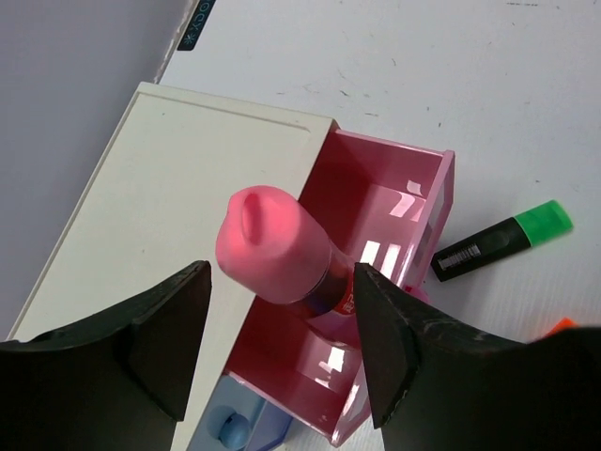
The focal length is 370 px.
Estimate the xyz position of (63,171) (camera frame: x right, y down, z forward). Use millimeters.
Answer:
(-302, -76, 479)

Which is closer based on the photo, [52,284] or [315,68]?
[52,284]

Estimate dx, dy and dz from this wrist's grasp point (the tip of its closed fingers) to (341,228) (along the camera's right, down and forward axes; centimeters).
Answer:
(4.0, -1.7, 11.5)

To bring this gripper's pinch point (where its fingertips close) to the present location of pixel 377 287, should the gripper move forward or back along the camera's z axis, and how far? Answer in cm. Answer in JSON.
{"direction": "back", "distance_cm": 3.8}

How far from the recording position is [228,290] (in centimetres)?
20.2

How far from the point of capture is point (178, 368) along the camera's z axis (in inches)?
4.40

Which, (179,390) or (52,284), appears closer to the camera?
(179,390)

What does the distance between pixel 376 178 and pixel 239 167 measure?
0.093 metres

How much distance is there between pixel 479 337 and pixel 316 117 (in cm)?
16.3

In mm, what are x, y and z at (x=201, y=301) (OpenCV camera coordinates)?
(-34, 27, 136)

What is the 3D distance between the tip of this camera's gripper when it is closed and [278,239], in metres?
0.019

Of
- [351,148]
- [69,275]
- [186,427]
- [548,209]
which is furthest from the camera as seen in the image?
[548,209]

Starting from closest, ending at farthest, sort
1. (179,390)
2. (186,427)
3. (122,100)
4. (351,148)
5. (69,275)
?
(179,390), (186,427), (351,148), (69,275), (122,100)

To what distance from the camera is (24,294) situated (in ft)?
1.558

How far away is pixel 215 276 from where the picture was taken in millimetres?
208

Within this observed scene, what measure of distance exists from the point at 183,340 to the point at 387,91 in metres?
0.347

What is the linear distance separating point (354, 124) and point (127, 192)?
0.777 ft

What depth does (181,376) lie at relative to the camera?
0.114m

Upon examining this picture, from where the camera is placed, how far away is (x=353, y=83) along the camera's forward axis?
15.78 inches

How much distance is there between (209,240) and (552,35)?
358 mm

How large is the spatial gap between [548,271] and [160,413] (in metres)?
0.298

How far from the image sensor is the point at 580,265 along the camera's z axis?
27.5 centimetres

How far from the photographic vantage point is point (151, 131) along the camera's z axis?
264mm

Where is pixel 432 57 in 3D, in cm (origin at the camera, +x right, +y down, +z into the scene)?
(14.2, -17.5, 37.3)

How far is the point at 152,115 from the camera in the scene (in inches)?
10.56

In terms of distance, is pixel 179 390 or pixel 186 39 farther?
pixel 186 39

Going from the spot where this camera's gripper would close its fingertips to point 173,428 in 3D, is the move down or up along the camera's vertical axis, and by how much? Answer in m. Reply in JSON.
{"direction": "down", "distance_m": 0.042}
